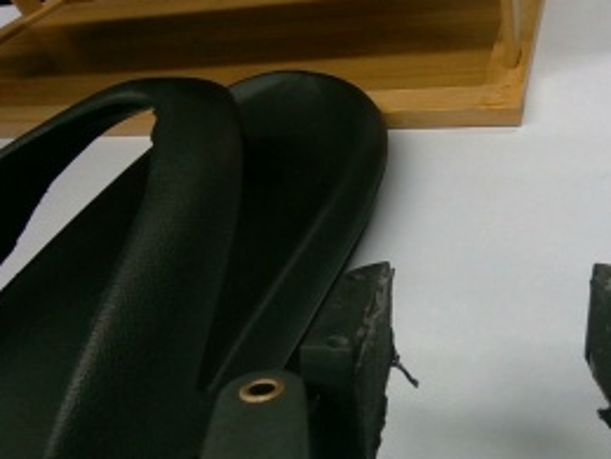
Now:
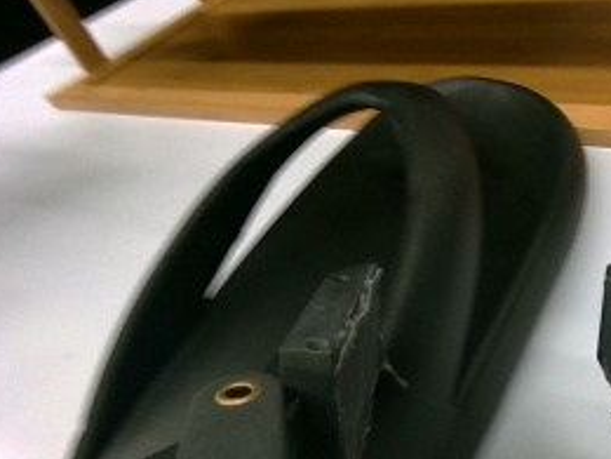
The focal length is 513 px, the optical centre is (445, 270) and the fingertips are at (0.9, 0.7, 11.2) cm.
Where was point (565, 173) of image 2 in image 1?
[359, 155]
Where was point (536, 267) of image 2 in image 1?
[316, 247]
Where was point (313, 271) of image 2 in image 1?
[100, 279]
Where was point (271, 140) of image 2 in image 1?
[19, 142]
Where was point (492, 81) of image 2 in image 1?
[306, 73]
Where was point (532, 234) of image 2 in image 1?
[315, 216]
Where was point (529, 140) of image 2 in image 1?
[334, 127]
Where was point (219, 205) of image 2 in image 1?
out of view
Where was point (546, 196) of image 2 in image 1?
[337, 180]
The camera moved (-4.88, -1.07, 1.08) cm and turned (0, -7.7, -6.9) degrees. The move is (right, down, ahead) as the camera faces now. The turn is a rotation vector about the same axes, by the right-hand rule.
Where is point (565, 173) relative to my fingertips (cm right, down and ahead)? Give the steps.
Match in image 1: (359, 155)
Lens distortion: small
Without the rotation = (359, 155) rotated by (0, 7.7, 6.9) degrees = (443, 151)
Parallax in x = 443 − 565 = -122 px
Pixels from centre = 443 − 445 = -2 px
Depth = (focal length × move right − pixels from centre × move ahead) / parallax = (513 × (-4.88) − (-2) × 1.08) / (-122) = (-2503.44 − (-2.16)) / (-122) = -2501.28 / (-122) = 20.5 cm
Right of the camera = (x − centre x) × depth / focal length = (565 − 445) × 20.5 / 513 = 4.8 cm
Down from the camera = (y − centre y) × depth / focal length = (173 − 270) × 20.5 / 513 = -3.9 cm
From the fingertips = (right, down, depth) − fingertips = (4.8, -3.9, 20.5) − (0.9, 0.7, 11.2) = (3.9, -4.6, 9.3) cm
Between the fingers? no
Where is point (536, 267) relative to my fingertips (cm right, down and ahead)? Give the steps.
Match in image 1: (316, 247)
Lens distortion: small
Without the rotation = (316, 247) rotated by (0, 7.7, 6.9) degrees = (391, 237)
Parallax in x = 391 − 536 = -145 px
Pixels from centre = 391 − 445 = -54 px
Depth = (focal length × move right − pixels from centre × move ahead) / parallax = (513 × (-4.88) − (-54) × 1.08) / (-145) = (-2503.44 − (-58.32)) / (-145) = -2445.12 / (-145) = 16.9 cm
Right of the camera = (x − centre x) × depth / focal length = (536 − 445) × 16.9 / 513 = 3.0 cm
Down from the camera = (y − centre y) × depth / focal length = (267 − 270) × 16.9 / 513 = -0.1 cm
From the fingertips = (right, down, depth) − fingertips = (3.0, -0.1, 16.9) − (0.9, 0.7, 11.2) = (2.1, -0.8, 5.7) cm
Between the fingers? no
